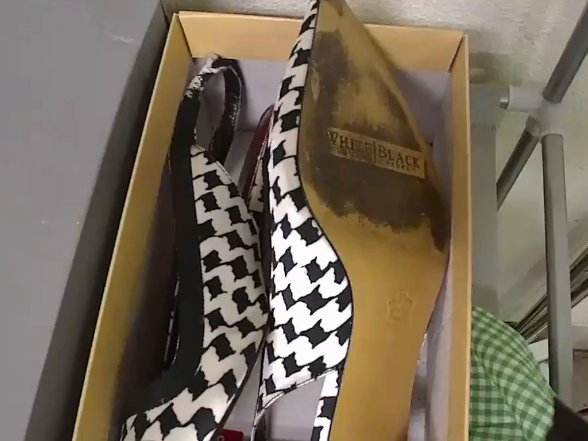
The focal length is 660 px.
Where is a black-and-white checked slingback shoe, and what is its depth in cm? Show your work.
Position in the image: (358, 217)
Endpoints: (268, 275), (444, 273)
Span in the image = √((444 - 268)² + (275 - 273)²) = 176 px
Physical span ≈ 7.8 cm
Distance = focal length × physical span / span in the image = 660 × 7.8 / 176 = 29.2 cm
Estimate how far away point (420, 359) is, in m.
0.327
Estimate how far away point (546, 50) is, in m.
0.410
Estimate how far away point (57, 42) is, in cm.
28.5
